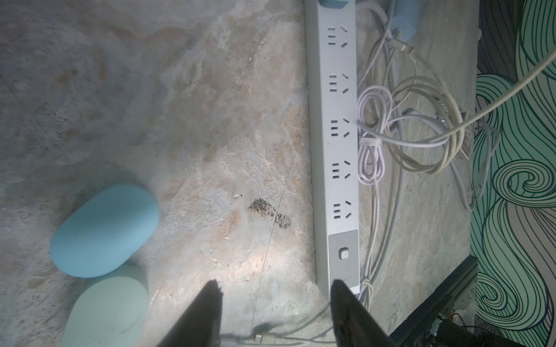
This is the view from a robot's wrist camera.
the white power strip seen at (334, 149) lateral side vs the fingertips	Right
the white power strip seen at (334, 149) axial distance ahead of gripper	13 cm
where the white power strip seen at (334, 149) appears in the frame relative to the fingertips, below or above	Above
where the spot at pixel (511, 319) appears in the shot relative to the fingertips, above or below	Below
